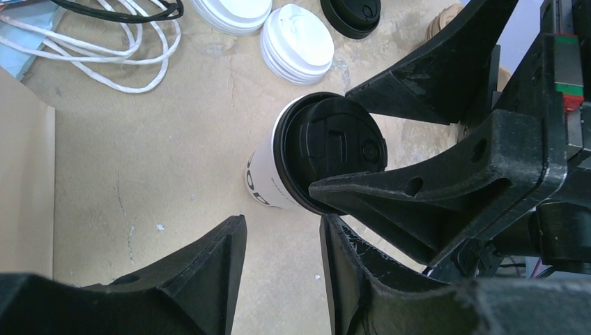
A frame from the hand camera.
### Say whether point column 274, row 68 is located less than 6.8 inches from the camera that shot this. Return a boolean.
False

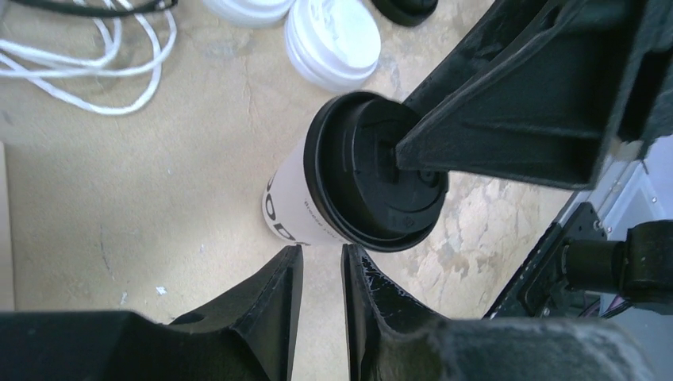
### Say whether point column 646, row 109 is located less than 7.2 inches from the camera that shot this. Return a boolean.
True

